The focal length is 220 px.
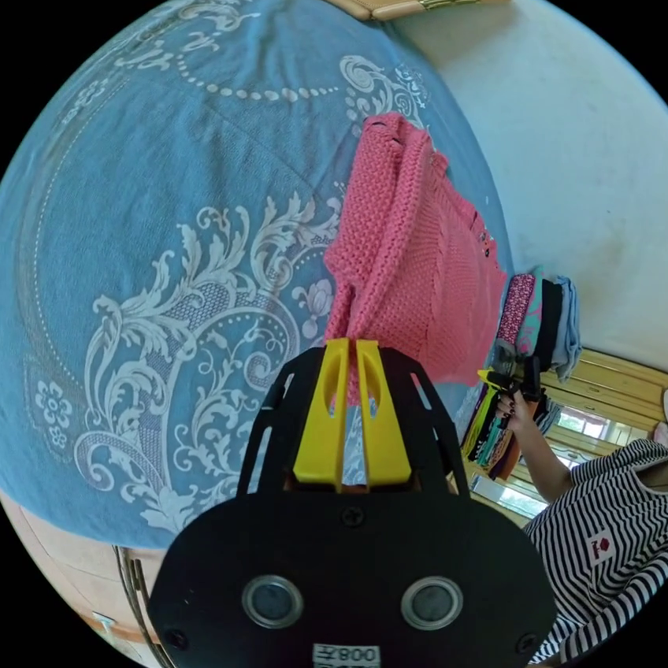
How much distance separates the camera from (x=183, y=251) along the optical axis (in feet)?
0.562

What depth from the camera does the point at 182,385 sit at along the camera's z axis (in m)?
0.189

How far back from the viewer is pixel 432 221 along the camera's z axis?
324 millimetres

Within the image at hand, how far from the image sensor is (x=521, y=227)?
762 mm

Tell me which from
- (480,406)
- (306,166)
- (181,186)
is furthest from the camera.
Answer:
(480,406)

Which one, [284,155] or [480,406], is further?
[480,406]

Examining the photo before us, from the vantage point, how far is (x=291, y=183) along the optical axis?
220 mm

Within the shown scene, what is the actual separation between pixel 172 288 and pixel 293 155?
0.197 m

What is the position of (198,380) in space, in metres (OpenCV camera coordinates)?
(-0.139, 0.045, 0.200)

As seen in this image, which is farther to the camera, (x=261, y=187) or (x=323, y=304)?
(x=323, y=304)

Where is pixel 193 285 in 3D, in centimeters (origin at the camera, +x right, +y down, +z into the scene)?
(-13.4, -4.7, 18.5)

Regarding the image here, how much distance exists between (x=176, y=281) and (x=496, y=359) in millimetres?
1334

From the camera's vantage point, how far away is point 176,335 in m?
0.181

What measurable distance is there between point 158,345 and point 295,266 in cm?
16.7

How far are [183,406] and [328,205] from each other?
0.286 metres

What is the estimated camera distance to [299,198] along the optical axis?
23.2 cm

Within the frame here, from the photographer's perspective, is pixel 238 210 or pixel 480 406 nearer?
pixel 238 210

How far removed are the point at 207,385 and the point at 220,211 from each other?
0.573 ft

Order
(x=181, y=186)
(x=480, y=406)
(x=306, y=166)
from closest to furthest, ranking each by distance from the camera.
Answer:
(x=181, y=186) → (x=306, y=166) → (x=480, y=406)

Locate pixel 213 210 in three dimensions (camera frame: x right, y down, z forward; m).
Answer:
(-0.118, -0.120, 0.179)

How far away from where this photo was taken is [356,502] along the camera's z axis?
0.047 m

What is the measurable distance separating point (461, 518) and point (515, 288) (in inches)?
52.58

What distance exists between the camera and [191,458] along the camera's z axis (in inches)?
7.79
